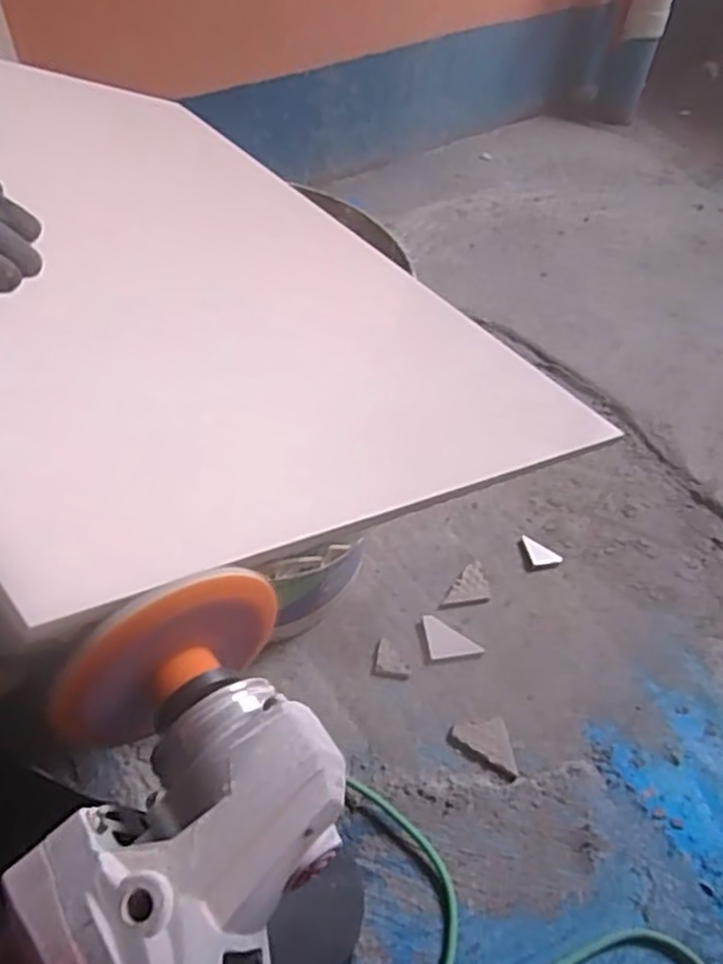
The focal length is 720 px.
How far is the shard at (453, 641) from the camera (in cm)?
78.5
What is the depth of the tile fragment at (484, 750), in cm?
71.6
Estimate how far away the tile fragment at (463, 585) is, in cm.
83.9
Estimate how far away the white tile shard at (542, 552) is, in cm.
86.9
